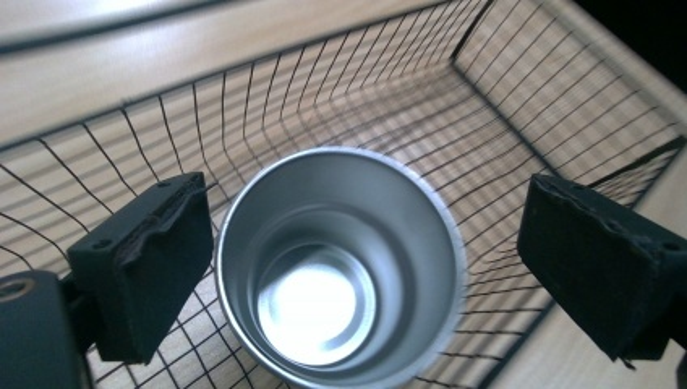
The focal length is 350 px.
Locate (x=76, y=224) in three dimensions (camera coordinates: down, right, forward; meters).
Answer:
(0.015, -0.135, 0.176)

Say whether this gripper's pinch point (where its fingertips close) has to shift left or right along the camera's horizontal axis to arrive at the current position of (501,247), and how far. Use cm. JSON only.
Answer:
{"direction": "right", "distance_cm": 9.8}

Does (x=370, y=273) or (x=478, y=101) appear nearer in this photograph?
(x=370, y=273)

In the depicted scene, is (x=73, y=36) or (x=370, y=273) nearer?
(x=370, y=273)

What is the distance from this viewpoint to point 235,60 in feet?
0.81

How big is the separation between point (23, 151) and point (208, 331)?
14.0cm

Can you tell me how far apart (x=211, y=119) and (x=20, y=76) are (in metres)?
0.11

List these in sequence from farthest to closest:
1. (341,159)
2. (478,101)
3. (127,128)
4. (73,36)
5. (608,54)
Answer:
1. (608,54)
2. (478,101)
3. (73,36)
4. (127,128)
5. (341,159)

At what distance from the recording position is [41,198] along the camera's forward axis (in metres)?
0.18

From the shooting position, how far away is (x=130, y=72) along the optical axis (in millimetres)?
224

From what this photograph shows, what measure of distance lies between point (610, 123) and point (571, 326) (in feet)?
0.65

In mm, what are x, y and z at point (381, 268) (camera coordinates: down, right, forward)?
(30, 15, 142)

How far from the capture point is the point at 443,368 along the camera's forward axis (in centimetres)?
18.6

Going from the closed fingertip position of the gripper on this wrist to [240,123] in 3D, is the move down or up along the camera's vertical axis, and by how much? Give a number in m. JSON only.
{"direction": "up", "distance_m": 0.040}

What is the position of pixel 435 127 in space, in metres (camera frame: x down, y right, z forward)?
(-0.050, 0.067, 0.259)

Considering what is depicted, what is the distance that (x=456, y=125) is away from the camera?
26.4 centimetres

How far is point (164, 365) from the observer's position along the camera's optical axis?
0.16 m

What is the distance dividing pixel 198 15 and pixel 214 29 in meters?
0.02

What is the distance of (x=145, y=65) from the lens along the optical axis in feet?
0.75

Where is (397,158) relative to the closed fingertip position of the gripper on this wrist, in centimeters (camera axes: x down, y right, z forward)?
(-2.0, 3.2, 13.0)

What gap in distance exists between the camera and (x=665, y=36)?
0.42 metres

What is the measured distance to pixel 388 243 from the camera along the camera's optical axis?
0.454 feet

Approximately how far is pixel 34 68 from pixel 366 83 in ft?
0.69

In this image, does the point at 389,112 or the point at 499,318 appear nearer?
the point at 499,318

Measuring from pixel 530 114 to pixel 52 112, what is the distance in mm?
333

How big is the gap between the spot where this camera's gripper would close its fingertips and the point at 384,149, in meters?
0.14

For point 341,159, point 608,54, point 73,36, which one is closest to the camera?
point 341,159
